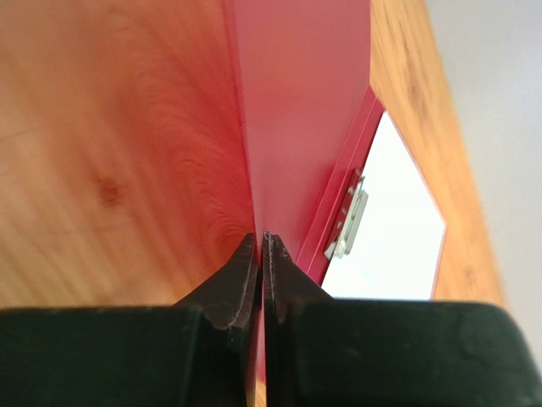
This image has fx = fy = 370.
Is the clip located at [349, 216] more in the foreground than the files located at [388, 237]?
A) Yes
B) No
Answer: A
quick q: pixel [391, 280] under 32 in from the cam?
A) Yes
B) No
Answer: A
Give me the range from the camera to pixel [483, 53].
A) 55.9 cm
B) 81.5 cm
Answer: A
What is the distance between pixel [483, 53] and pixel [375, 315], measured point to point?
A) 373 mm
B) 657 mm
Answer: B
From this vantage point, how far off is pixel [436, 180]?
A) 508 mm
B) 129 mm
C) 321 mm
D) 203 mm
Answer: A
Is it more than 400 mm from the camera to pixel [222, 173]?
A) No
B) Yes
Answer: A
